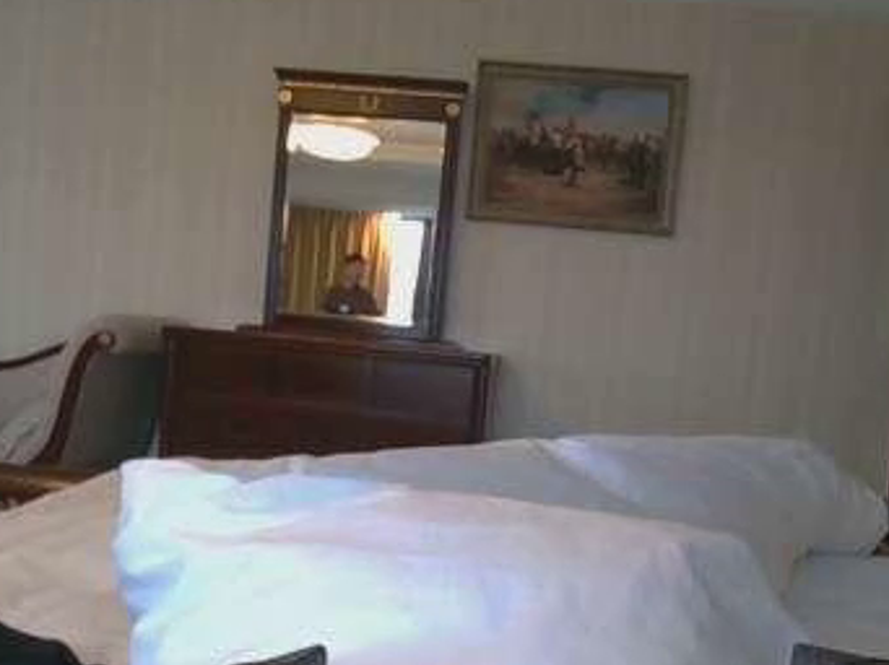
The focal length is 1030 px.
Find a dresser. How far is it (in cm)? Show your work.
Pixel: (256, 390)
Opposite edges: (165, 393), (489, 393)
Span in the image = 489 − 165 = 324 px
Physical span ≈ 111.7 cm
Depth = focal length × physical span / span in the image = 1030 × 111.7 / 324 = 355.1 cm
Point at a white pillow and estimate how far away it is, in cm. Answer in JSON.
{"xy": [487, 624], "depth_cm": 49.1}
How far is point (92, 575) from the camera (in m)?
1.186
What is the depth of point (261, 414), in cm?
348.9
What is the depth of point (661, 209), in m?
3.780
